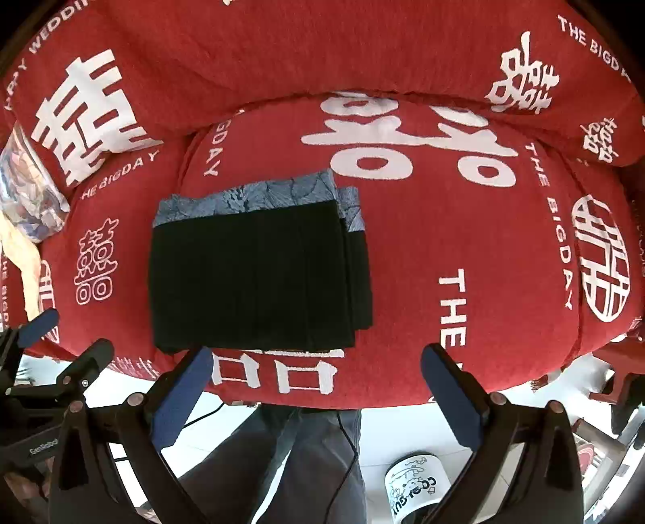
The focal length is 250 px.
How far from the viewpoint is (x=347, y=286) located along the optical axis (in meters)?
0.255

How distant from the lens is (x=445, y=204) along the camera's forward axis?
12.30 inches

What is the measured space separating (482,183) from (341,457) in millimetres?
530

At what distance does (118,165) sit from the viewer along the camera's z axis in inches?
16.36

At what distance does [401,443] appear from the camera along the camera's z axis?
0.736 m

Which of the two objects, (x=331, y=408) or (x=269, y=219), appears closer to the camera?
(x=269, y=219)

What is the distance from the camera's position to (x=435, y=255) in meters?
0.306

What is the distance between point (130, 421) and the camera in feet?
0.173

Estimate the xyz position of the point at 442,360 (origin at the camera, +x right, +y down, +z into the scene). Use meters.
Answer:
(0.052, 0.036, 0.089)

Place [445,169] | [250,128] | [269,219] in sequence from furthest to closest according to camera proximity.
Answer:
[250,128] → [445,169] → [269,219]

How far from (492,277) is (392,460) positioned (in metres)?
0.845

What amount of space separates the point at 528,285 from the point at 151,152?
764mm

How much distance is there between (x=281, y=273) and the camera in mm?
262

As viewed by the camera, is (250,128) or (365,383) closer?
(365,383)

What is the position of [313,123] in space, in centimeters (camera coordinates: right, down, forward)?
(-0.6, -25.4, 36.3)

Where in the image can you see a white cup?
(415, 483)

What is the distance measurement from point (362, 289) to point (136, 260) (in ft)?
1.334

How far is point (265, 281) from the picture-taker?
0.264m
